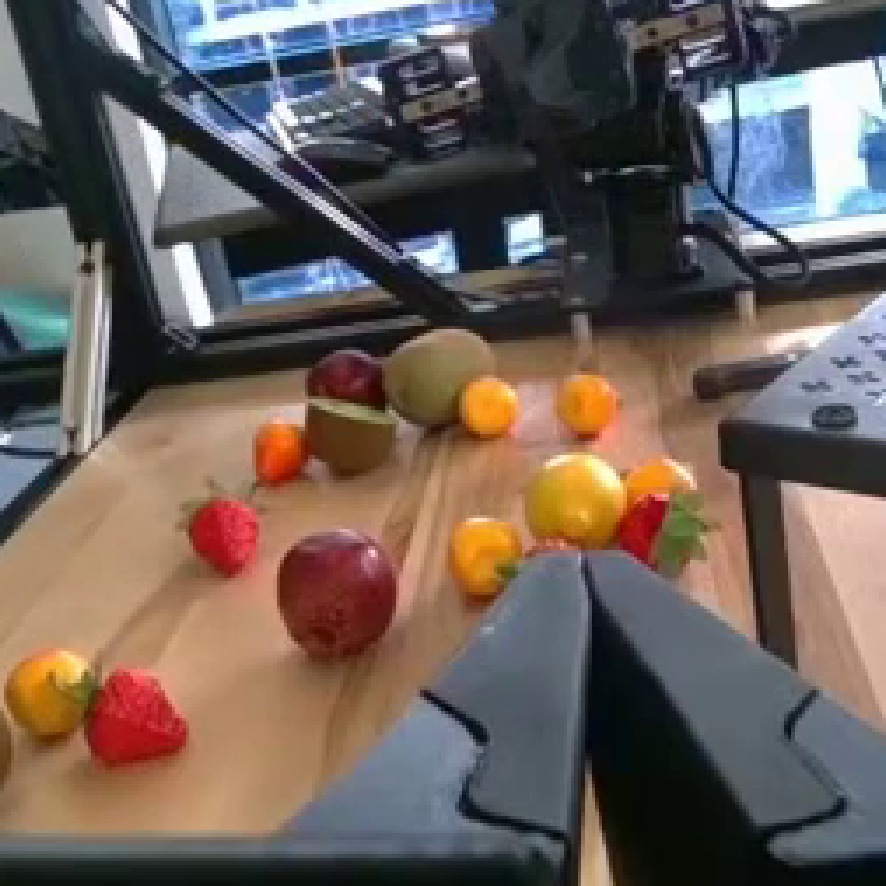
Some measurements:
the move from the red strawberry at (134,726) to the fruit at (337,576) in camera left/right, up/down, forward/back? Right: 6.6 centimeters; up: 4.7 centimeters; forward: 3.4 centimeters.
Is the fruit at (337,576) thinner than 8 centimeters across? Yes.
